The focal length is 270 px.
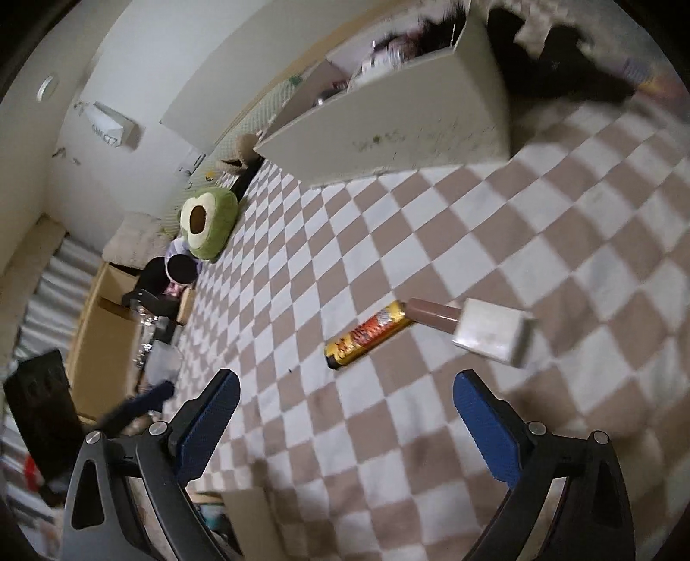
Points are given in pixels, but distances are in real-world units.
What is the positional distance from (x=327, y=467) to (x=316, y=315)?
5.77 inches

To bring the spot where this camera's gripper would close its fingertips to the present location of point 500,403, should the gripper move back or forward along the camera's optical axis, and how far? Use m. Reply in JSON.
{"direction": "back", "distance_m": 0.050}

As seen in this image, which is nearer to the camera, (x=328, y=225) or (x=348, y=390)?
(x=348, y=390)

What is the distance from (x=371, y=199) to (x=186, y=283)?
559 millimetres

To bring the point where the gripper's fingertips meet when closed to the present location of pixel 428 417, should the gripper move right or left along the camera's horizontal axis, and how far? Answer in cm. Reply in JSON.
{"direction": "right", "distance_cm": 5.2}

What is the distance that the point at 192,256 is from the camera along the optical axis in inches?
25.70

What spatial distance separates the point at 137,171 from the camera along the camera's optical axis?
2.885 feet

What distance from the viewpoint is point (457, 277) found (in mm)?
181

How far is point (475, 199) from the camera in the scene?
192 millimetres

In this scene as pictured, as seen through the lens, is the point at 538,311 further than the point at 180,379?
No

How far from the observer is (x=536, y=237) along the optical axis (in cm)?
14.6

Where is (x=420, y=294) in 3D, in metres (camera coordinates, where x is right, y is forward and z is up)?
(0.055, 0.198, 0.001)

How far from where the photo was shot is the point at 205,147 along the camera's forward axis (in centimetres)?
94.1

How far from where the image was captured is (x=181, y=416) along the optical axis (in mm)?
73

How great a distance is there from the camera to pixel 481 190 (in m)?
0.189

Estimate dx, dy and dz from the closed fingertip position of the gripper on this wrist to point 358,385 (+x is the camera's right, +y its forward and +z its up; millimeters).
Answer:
(7, 74, -33)

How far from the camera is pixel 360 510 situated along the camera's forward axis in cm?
15.2

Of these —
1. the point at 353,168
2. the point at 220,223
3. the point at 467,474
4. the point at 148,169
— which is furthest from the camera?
the point at 148,169

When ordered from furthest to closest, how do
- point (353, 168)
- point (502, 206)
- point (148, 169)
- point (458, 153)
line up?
1. point (148, 169)
2. point (353, 168)
3. point (458, 153)
4. point (502, 206)

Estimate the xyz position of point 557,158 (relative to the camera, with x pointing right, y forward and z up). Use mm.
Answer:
(170, 143, 112)

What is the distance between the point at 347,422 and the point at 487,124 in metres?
0.262

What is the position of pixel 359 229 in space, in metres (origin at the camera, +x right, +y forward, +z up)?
(0.013, 0.277, 0.071)

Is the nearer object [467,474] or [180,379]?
[467,474]

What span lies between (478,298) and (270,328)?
0.786 feet

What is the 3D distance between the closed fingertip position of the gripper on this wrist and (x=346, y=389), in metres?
0.089

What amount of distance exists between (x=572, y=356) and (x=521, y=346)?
1.37 inches

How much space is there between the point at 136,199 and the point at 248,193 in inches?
38.26
